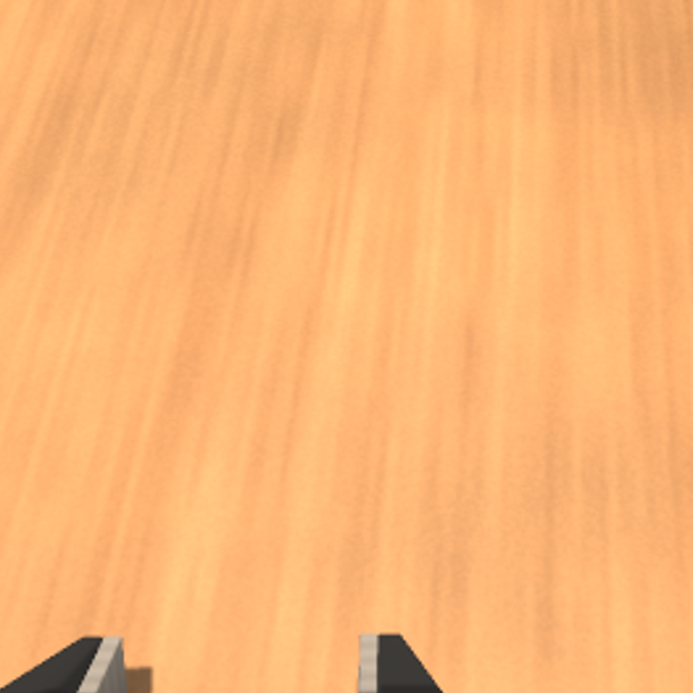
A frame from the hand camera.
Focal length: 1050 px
Question: Give the range difference of the spot at pixel (38, 3) relative to the spot at pixel (212, 478). (Unit: cm) Round it. Just the number.
Answer: 6

Question: If I'm looking through this camera, how far away is the spot at pixel (604, 51) in cm? Round it. Just the number.
Answer: 19

Question: Please report the distance between the lens and the spot at pixel (9, 665). (Unit: cm) Round it. Just the number.
Answer: 13

Question: Determine the distance from the spot at pixel (38, 3) to the spot at pixel (212, 478). (Unit: cm) Round it. Just the number.
Answer: 11

